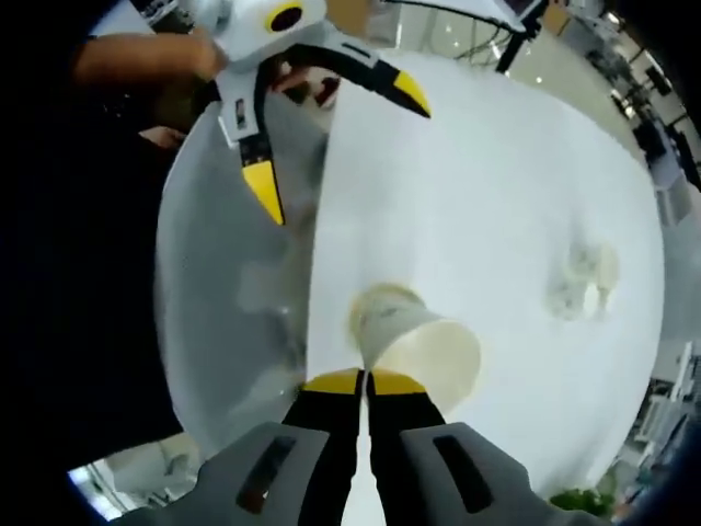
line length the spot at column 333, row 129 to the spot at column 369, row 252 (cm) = 19
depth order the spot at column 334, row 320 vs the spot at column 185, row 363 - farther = spot at column 334, row 320
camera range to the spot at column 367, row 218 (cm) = 29
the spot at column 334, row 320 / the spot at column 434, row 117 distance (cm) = 34
